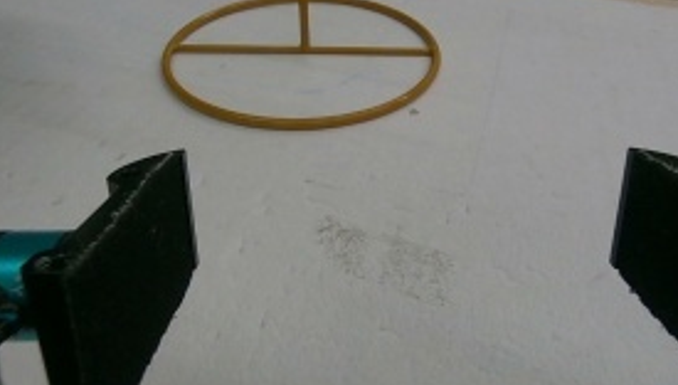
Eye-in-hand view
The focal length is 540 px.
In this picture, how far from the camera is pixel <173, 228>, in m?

0.096

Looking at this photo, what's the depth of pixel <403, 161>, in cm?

23.1

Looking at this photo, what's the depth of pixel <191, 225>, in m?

0.109

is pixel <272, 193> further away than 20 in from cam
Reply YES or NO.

NO

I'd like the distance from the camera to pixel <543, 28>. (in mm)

333

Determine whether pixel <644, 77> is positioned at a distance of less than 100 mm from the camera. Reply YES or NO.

NO

